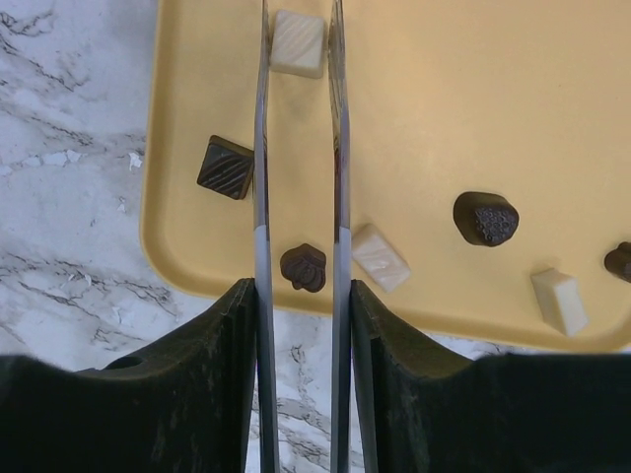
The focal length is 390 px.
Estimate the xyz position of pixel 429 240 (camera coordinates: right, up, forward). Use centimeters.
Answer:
(6.5, -0.1, 22.5)

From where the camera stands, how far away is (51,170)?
20.6 cm

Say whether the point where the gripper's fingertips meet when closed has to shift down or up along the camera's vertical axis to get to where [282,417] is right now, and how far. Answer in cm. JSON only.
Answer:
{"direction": "down", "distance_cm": 10.0}

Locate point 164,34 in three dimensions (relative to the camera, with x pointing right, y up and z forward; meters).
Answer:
(-0.074, 0.098, 0.182)

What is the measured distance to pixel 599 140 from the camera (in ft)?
0.700

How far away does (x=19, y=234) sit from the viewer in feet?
0.705

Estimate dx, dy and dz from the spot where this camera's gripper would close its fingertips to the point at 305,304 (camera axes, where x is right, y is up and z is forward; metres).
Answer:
(-0.002, -0.018, 0.077)

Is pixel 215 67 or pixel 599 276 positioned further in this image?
pixel 599 276

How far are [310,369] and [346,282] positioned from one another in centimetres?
13.6

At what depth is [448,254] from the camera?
0.228 meters

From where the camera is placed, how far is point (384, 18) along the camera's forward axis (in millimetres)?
191

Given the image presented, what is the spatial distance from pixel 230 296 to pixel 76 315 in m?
0.161

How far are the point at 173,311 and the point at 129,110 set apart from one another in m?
0.116

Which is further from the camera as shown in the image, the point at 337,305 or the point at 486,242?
the point at 486,242

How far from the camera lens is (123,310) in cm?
23.1

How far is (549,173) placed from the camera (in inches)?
8.56

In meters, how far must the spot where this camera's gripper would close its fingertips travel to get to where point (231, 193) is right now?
0.075

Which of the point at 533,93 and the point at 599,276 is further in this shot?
the point at 599,276

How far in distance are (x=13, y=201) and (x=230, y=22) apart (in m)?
0.153

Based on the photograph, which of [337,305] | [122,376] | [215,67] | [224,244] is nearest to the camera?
[122,376]

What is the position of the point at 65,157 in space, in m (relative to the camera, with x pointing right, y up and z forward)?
(-0.135, 0.044, 0.204)

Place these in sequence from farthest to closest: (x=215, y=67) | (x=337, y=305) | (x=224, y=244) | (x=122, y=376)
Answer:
(x=224, y=244)
(x=215, y=67)
(x=337, y=305)
(x=122, y=376)

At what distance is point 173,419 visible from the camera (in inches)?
2.39

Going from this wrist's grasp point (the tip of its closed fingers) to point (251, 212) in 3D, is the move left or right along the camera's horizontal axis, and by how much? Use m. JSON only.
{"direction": "left", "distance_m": 0.031}

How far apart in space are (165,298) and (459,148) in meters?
0.190

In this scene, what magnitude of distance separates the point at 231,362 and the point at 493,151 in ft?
0.603

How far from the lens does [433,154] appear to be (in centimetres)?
21.1
